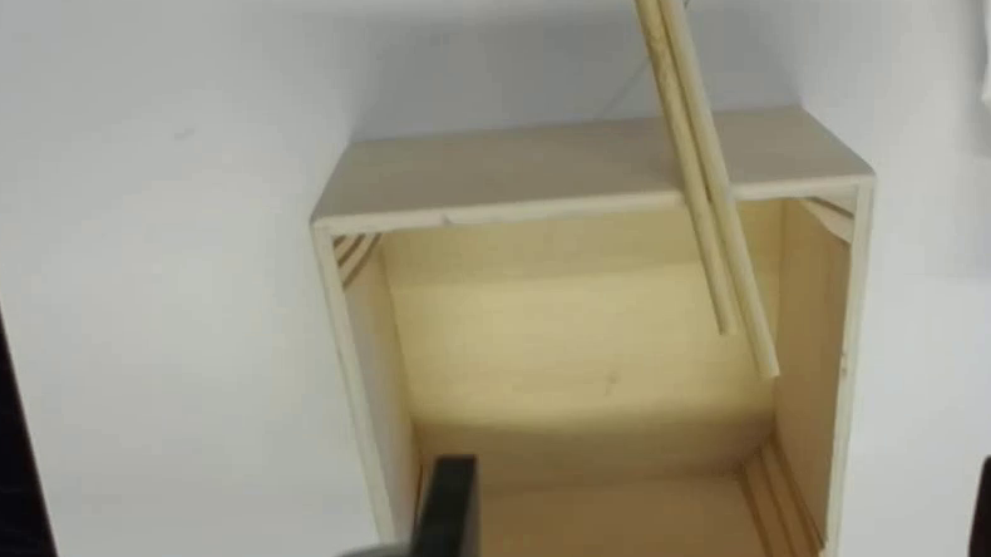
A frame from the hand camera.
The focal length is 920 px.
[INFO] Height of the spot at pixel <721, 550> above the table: 3.9 cm.
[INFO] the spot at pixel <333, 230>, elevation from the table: 6.1 cm.
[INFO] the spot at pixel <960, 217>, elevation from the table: 0.0 cm.
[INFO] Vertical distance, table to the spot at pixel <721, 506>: 1.8 cm.
